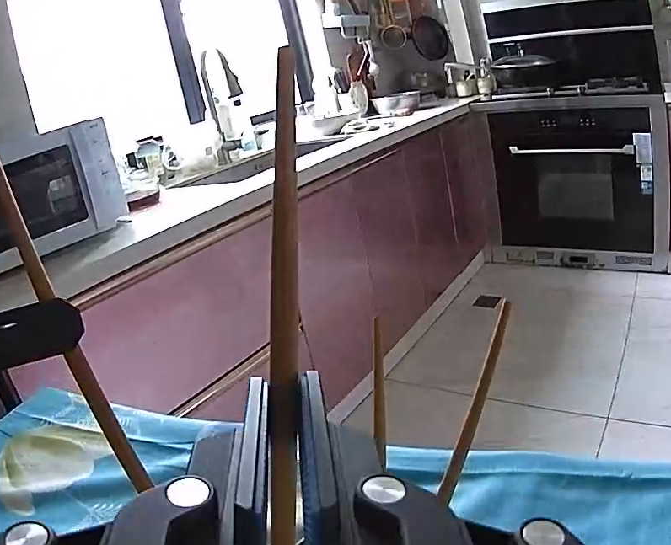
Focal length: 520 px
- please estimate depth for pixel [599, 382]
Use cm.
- That's 151.2 cm.
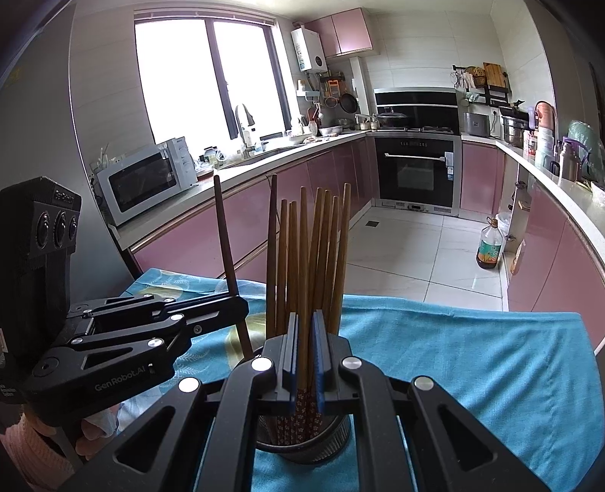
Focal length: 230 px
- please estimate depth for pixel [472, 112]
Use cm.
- That's 162.1 cm.
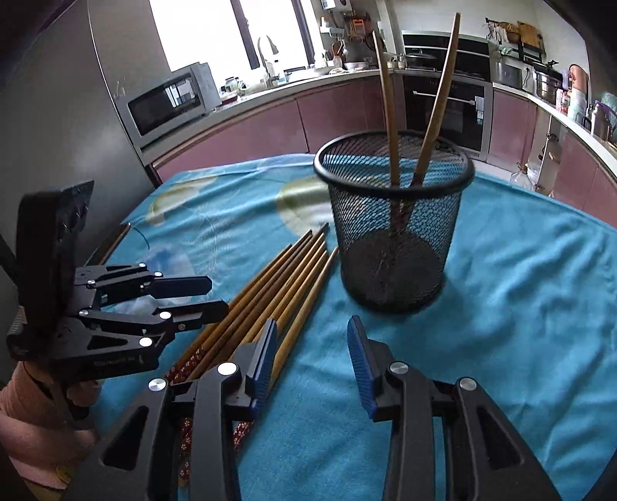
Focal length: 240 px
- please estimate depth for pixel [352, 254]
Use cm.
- That's 14.2 cm.
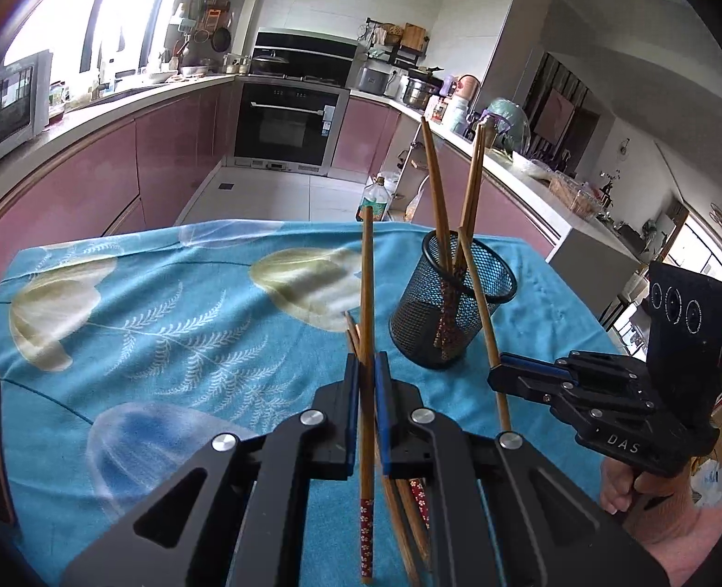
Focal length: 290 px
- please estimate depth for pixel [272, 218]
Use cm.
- That's 167.7 cm.
